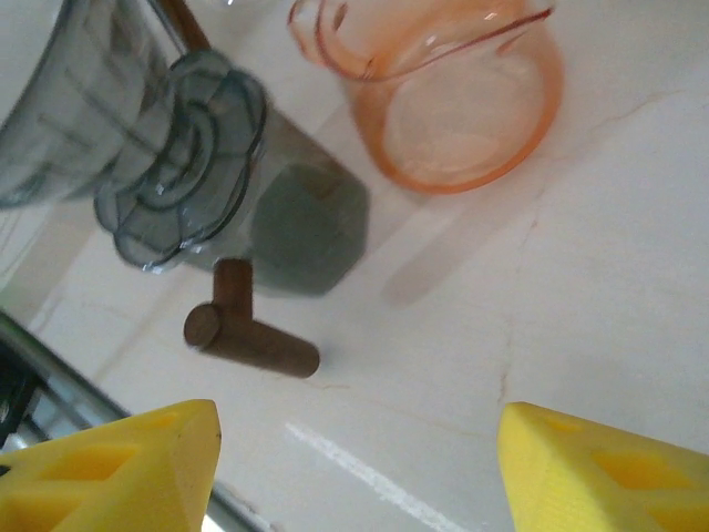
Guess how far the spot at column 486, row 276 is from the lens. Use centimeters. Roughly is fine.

21

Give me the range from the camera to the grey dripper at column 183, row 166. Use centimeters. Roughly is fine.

17

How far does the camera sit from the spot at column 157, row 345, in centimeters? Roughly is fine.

30

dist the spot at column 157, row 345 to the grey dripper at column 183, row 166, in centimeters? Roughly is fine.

17

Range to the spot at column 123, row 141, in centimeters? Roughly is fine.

13

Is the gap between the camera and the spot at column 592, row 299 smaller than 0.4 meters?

yes

